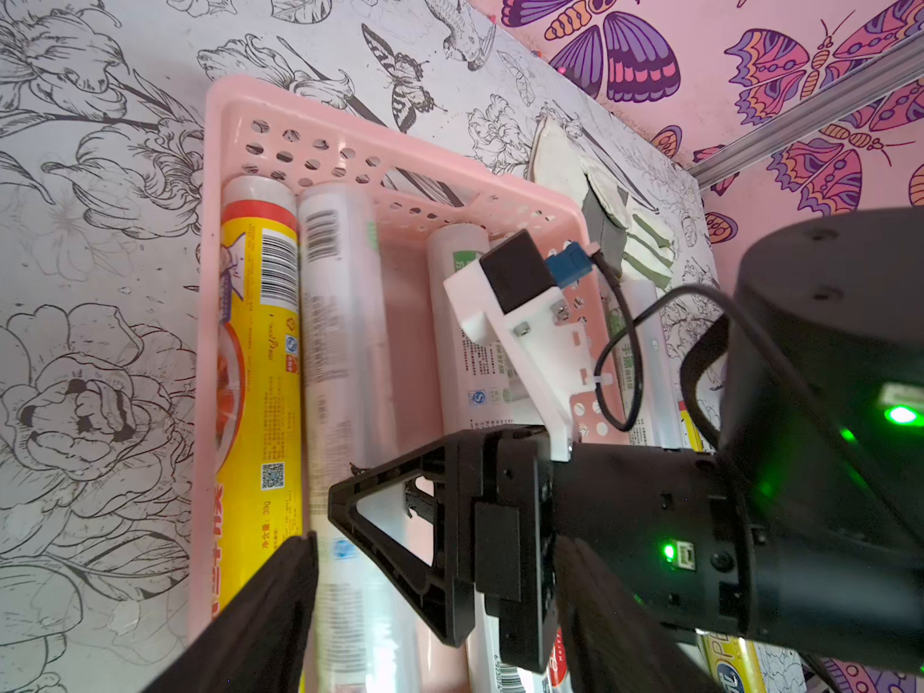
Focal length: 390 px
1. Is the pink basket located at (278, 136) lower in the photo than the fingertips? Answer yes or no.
No.
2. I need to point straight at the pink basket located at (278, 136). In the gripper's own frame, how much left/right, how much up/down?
8.1 cm left and 8.6 cm up.
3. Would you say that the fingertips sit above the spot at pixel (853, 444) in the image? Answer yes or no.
No.
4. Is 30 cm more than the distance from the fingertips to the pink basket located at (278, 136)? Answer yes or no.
Yes.
